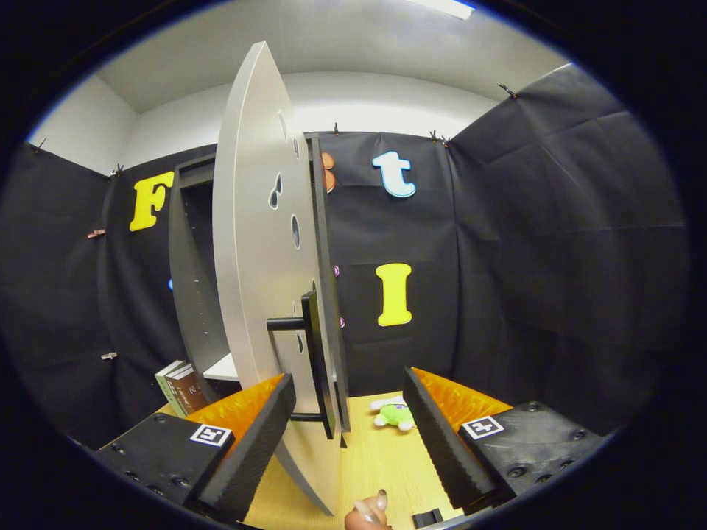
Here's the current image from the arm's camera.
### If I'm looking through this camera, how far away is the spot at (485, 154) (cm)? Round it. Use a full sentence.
In this image, the depth of the spot at (485, 154) is roughly 82 cm.

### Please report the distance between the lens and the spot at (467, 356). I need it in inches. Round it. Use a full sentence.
The estimated depth of the spot at (467, 356) from the camera is 40 in.

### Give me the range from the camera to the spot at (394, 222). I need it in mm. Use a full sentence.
The spot at (394, 222) has a depth from the camera of 1039 mm.

